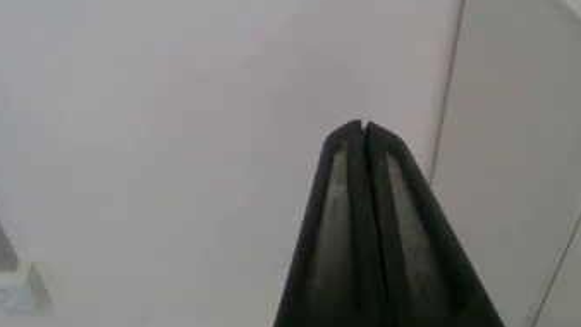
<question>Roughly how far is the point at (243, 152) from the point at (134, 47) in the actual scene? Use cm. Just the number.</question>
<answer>16.9</answer>
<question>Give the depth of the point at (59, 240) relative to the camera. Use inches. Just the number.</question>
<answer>28.4</answer>
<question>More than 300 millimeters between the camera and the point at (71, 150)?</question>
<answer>yes</answer>
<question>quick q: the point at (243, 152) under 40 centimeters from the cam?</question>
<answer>no</answer>
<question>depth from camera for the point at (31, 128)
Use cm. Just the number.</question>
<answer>61.0</answer>
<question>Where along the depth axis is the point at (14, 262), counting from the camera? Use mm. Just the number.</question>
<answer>735</answer>
